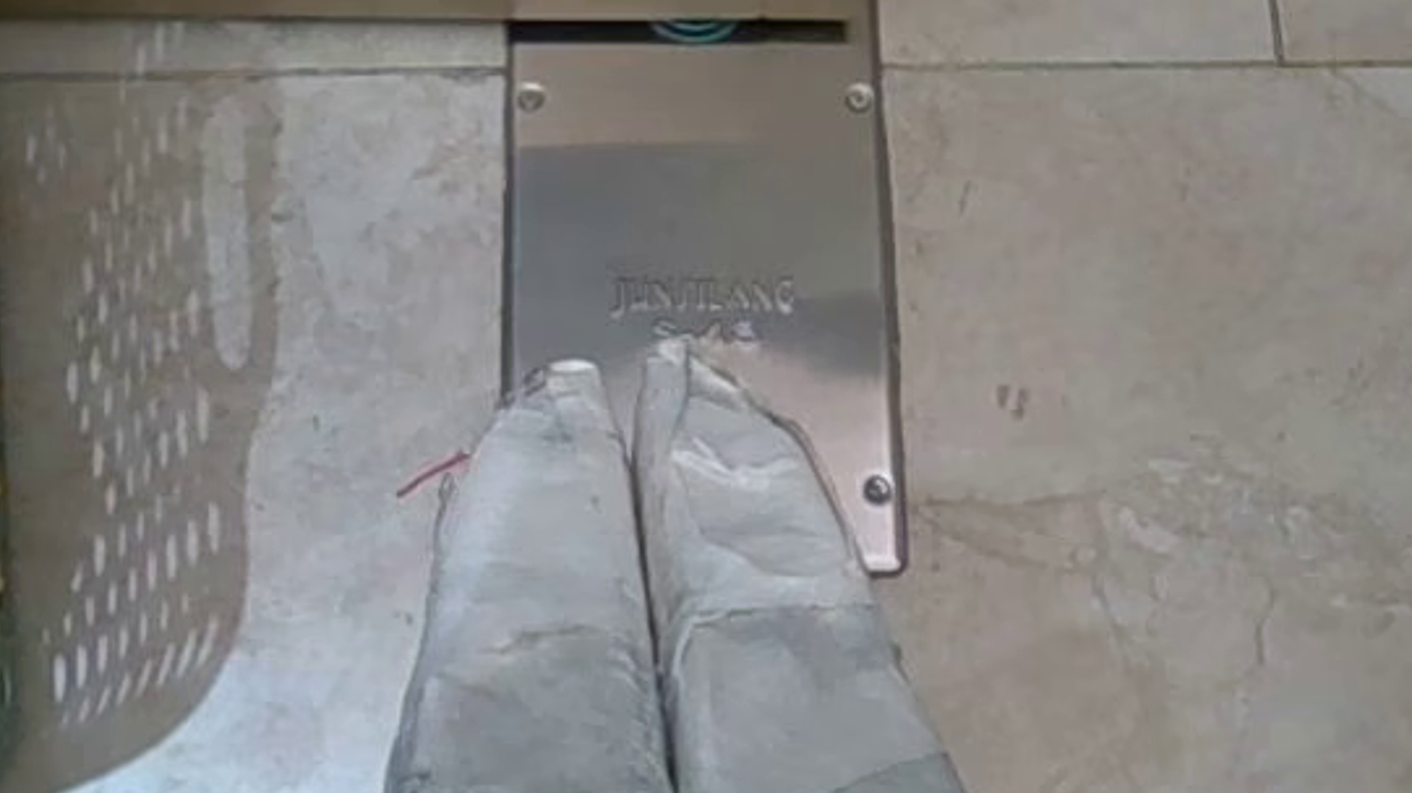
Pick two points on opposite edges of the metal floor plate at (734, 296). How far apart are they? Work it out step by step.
Physical size ≈ 15.5 cm
Opposite edges: (501, 302), (892, 292)
Size in pixels = √((892 - 501)² + (302 - 292)²) = 391 px
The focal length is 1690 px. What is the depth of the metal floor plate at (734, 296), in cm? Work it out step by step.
Distance = focal length · physical size / size in pixels = 1690 · 15.5 / 391 = 67.0 cm
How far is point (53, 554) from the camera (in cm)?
65.9
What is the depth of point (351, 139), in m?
0.689
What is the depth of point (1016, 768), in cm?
64.6
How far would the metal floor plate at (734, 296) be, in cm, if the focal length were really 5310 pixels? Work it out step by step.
Distance = focal length · physical size / size in pixels = 5310 · 15.5 / 391 = 210.5 cm
